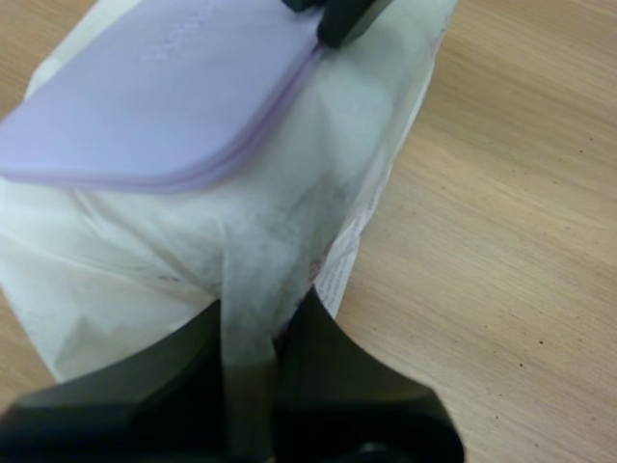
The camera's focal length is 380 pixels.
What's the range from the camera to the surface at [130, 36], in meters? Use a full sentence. The distance from the camera to the surface at [130, 36] is 0.096 meters.
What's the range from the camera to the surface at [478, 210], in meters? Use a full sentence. The distance from the camera to the surface at [478, 210] is 0.175 meters.
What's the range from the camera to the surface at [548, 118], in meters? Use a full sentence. The distance from the camera to the surface at [548, 118] is 0.208 meters.
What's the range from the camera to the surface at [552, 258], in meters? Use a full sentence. The distance from the camera to the surface at [552, 258] is 0.170 meters.
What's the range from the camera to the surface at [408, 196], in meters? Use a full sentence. The distance from the camera to the surface at [408, 196] is 0.172 meters.
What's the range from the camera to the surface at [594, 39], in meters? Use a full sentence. The distance from the camera to the surface at [594, 39] is 0.243 meters.
